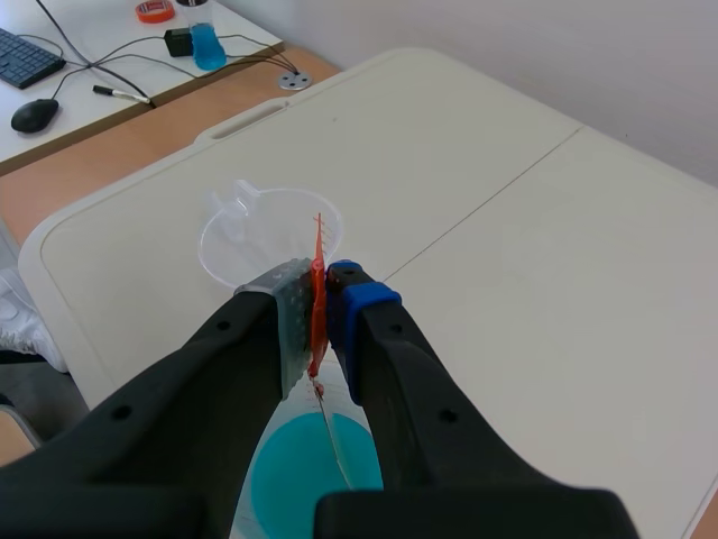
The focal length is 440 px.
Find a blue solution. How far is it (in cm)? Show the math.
Pixel: (208, 53)
Edges: (193, 51), (218, 41)
Size in the image = √((218 − 193)² + (51 − 41)²) = 27 px
Real size ≈ 5.9 cm
Depth = focal length × real size ÷ size in the image = 440 × 5.9 ÷ 27 = 96.1 cm
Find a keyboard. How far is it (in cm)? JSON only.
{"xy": [26, 62], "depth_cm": 96.1}
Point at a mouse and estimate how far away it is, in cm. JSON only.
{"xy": [30, 118], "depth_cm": 82.8}
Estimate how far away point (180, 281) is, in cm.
37.3
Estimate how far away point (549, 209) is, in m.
0.419
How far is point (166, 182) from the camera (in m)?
0.442
